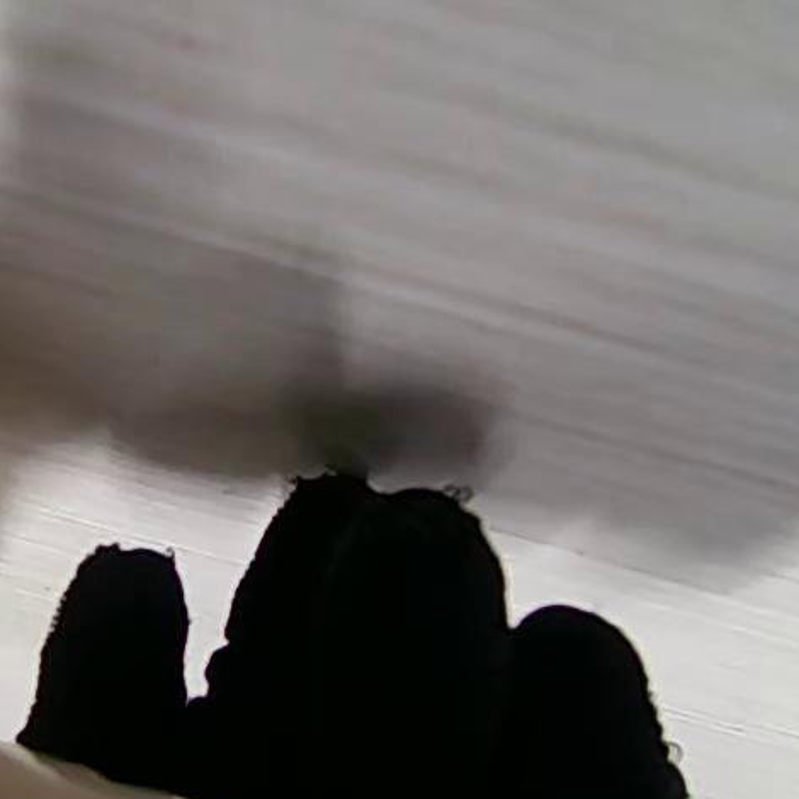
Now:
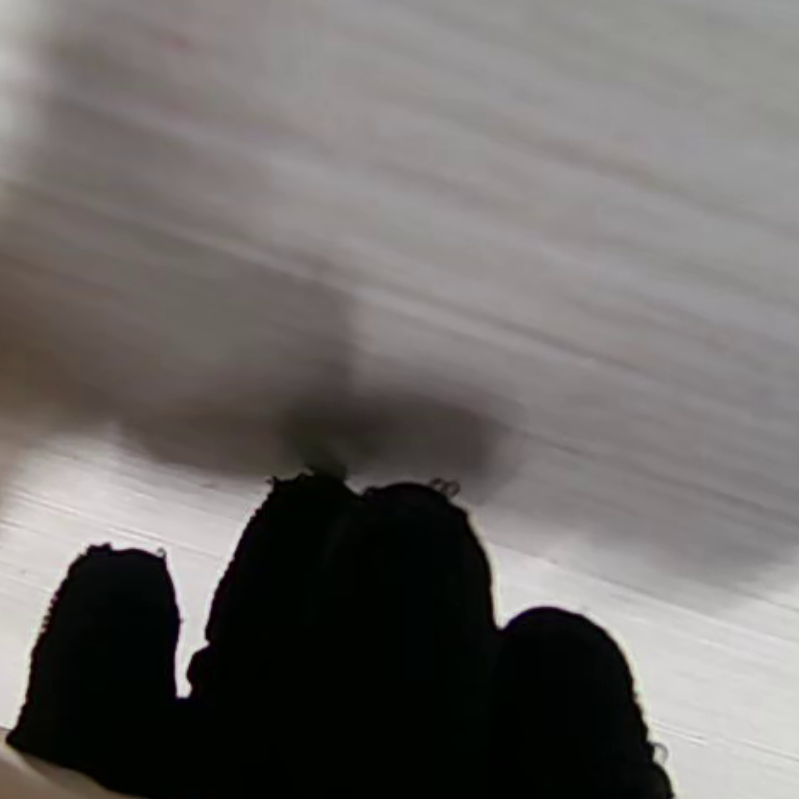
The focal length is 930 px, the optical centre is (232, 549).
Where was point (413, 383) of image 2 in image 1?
[427, 375]
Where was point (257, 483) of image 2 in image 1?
[277, 486]
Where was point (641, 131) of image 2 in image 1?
[646, 104]
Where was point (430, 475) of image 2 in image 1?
[445, 478]
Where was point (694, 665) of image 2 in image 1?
[723, 652]
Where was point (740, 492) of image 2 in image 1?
[764, 470]
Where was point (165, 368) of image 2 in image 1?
[177, 373]
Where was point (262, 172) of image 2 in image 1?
[266, 168]
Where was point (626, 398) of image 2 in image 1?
[643, 380]
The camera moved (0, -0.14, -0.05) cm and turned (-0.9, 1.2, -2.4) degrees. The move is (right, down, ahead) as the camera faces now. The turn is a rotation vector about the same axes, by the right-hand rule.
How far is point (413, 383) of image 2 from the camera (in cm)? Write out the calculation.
Same point in image 1: (427, 375)
Lens distortion: small
Corrected for the turn = (427, 375) rotated by (0.9, -1.2, 2.4) degrees = (415, 369)
Disparity in y = 369 − 383 = -14 px
Pixels from centre = 369 − 549 = -180 px
Depth = (focal length × move down − pixels from centre × move ahead) / disparity = (930 × (-0.14) − (-180) × (-0.05)) / (-14) = (-130.2 − 9) / (-14) = -139.2 / (-14) = 9.9 cm
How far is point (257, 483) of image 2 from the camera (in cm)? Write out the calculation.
Same point in image 1: (277, 486)
Lens distortion: small
Corrected for the turn = (277, 486) rotated by (0.9, -1.2, 2.4) degrees = (260, 473)
Disparity in y = 473 − 483 = -10 px
Pixels from centre = 473 − 549 = -76 px
Depth = (focal length × move down − pixels from centre × move ahead) / disparity = (930 × (-0.14) − (-76) × (-0.05)) / (-10) = (-130.2 − 3.8) / (-10) = -134 / (-10) = 13.4 cm
